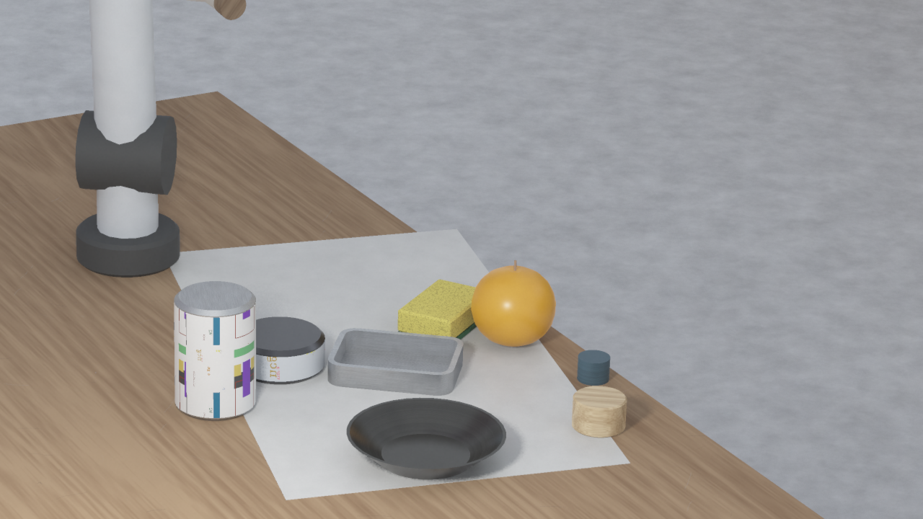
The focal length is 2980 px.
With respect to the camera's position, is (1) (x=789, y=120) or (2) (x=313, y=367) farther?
(1) (x=789, y=120)

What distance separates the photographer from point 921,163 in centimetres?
571.0

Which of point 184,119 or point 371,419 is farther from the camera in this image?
point 184,119

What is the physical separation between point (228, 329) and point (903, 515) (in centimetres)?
193.7

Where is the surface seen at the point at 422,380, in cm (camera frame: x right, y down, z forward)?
(-3.6, 11.3, 276.0)

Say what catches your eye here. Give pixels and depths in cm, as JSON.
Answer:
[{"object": "sponge", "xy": [439, 311], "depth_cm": 287.0}, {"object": "plate", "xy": [426, 436], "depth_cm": 267.7}]

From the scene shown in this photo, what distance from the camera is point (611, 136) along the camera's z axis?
579.3cm

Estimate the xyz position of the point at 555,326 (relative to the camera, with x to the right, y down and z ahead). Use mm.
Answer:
(157, 112, 4956)

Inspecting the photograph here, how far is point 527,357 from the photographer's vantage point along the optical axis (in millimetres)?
2847

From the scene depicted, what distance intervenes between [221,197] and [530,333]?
1.656 ft

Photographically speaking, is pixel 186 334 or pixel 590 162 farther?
pixel 590 162

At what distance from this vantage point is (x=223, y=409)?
269.4 cm

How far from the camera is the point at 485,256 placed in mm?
5221

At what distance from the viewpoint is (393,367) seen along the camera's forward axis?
2.811m

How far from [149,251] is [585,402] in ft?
1.758

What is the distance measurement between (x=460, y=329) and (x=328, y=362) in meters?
0.158

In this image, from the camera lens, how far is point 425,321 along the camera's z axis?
9.382ft

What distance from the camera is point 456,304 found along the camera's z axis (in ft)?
9.466
